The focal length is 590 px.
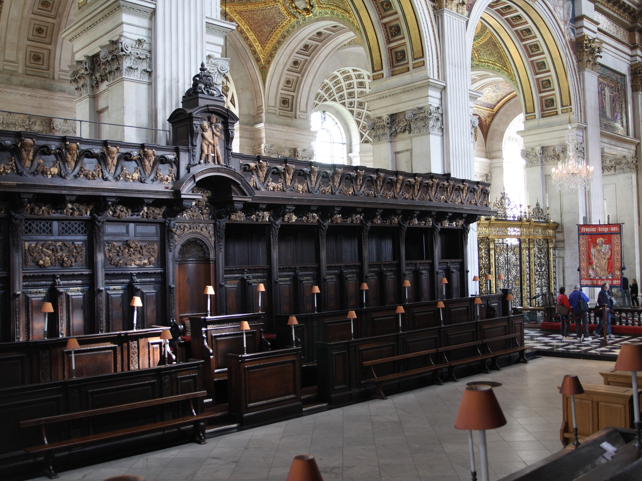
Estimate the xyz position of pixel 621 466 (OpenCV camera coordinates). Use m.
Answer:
(2.04, 1.54, 4.07)

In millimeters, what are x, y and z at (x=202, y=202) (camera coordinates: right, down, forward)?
(-2173, -691, 10848)

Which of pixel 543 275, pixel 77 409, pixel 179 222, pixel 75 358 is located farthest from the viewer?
pixel 543 275

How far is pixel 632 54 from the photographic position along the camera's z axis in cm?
2670

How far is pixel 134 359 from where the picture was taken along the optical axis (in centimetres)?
898

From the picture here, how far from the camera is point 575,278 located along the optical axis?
22482 millimetres

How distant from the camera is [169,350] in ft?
27.1

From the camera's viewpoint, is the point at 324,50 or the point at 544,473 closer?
the point at 544,473

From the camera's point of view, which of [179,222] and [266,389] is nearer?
[266,389]

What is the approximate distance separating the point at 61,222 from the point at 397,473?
6.36 m

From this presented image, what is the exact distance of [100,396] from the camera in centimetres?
692

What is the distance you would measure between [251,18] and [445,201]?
1108cm

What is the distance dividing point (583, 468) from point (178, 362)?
6001 millimetres

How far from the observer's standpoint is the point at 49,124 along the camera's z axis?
15543 mm

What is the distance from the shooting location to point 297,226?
522 inches

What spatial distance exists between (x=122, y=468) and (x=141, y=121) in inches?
264

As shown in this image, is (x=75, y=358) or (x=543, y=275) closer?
(x=75, y=358)

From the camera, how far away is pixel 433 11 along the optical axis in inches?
681

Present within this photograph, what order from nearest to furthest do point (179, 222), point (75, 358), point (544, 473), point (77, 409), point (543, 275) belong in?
point (544, 473)
point (77, 409)
point (75, 358)
point (179, 222)
point (543, 275)

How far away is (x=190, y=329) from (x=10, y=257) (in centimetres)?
307

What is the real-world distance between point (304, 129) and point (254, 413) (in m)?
17.5

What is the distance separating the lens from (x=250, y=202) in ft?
36.4

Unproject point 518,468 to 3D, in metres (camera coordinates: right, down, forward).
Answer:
(2.09, 2.42, 6.33)
